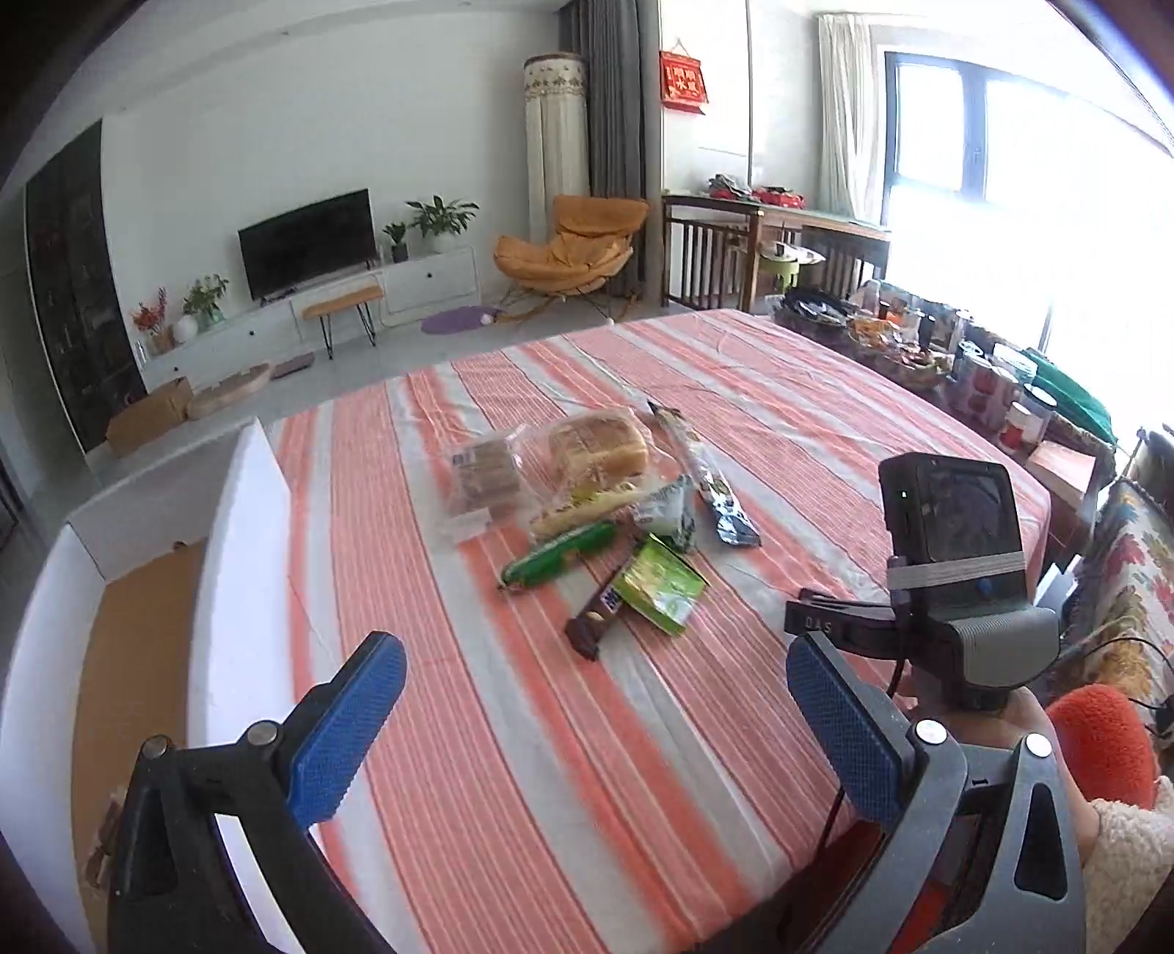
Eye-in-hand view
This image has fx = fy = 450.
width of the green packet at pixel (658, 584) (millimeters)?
Probably around 54 mm.

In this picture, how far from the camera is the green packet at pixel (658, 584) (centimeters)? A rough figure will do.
Around 29 cm.

